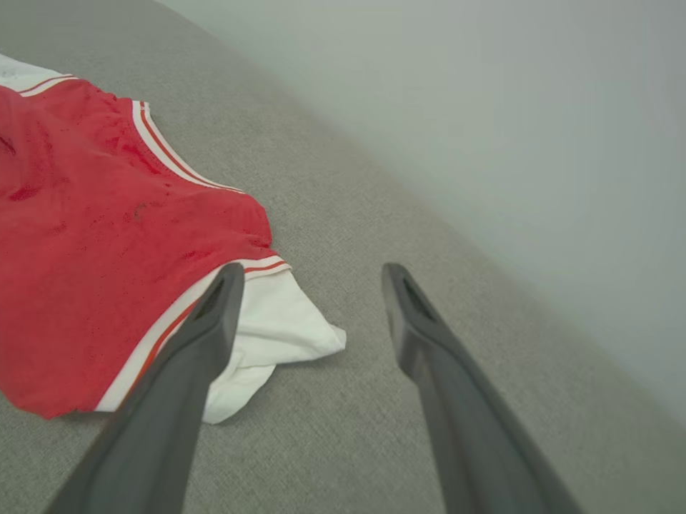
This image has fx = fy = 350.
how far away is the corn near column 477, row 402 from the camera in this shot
This photo doesn't show any corn.

Checking: how far is pixel column 659, row 481 from my camera right now?
About 297 millimeters from the camera.

Point to the garment.
column 68, row 243

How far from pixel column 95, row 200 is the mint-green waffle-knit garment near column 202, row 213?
I can't find the mint-green waffle-knit garment in this picture.

